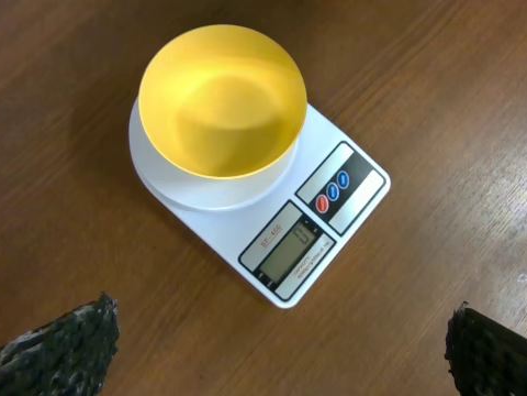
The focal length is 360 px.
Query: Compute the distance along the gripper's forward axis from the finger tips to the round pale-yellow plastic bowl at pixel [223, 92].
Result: 237 millimetres
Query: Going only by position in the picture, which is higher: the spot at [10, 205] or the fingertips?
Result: the spot at [10, 205]
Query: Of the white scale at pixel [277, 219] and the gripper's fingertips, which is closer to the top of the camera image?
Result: the white scale at pixel [277, 219]
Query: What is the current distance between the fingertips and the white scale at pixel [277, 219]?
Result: 210 millimetres
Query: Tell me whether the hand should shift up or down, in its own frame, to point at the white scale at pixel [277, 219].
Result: down
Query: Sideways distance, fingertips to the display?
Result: 7 millimetres to the right
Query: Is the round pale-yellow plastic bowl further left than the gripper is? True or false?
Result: true
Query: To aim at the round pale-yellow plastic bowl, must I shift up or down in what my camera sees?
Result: up
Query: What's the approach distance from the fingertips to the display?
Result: 187 millimetres
